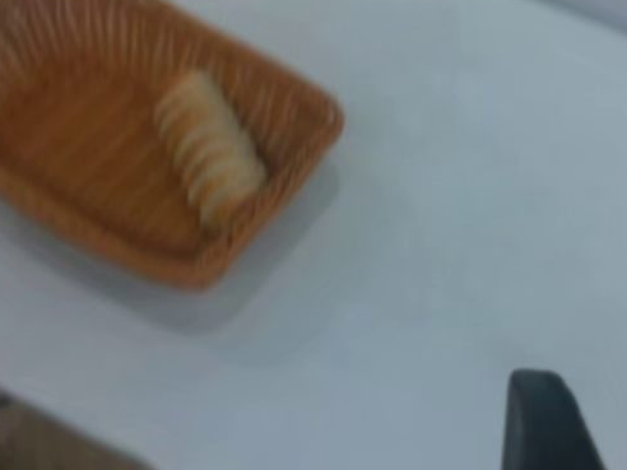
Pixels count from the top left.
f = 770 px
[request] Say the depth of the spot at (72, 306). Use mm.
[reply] 582 millimeters.
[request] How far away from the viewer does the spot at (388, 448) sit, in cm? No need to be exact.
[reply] 54 centimeters.
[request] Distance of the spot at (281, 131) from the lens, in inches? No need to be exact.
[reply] 24 inches.
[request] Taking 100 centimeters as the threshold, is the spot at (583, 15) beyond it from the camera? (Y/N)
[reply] N.
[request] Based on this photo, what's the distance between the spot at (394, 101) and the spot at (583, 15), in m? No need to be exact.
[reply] 0.23 meters.
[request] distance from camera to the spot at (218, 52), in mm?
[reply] 613 millimeters.
